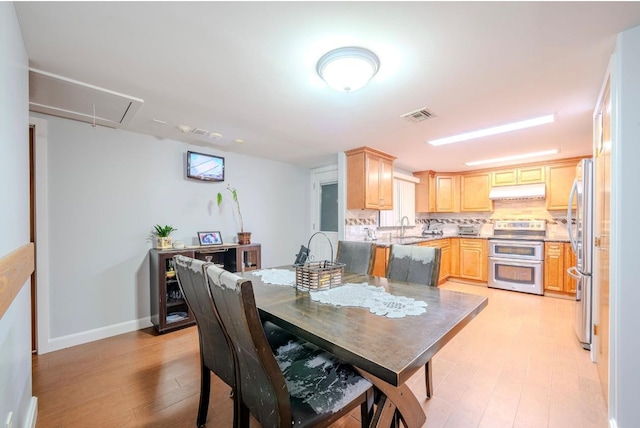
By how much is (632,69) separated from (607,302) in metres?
1.33

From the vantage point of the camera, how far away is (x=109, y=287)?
9.23 ft

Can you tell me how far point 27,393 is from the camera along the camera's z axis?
1.56 metres

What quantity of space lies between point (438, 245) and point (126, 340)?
15.0 feet

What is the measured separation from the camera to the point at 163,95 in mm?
2119

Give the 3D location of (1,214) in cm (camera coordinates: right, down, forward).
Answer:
(-125, 0, 105)

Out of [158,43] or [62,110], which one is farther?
[62,110]

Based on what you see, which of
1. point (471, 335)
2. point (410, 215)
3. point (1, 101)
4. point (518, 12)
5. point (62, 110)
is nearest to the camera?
point (1, 101)

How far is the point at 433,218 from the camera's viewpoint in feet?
19.6

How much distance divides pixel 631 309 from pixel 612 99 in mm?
1153

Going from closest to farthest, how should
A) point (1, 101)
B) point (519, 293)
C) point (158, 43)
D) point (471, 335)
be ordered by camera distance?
point (1, 101) → point (158, 43) → point (471, 335) → point (519, 293)

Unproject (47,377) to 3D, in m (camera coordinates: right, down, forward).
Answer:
(-2.09, 1.26, 2.07)

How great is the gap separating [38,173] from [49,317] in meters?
1.32

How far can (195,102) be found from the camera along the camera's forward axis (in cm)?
224

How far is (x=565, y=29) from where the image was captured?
138 centimetres

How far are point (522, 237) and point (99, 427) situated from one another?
18.3 feet

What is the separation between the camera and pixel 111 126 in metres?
2.79

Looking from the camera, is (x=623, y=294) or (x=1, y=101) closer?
(x=1, y=101)

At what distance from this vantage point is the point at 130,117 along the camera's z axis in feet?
8.30

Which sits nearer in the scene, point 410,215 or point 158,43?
point 158,43

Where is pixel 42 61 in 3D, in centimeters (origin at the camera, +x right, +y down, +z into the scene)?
(-172, -94, 167)

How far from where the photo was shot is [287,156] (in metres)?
4.11

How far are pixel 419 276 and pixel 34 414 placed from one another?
263 centimetres
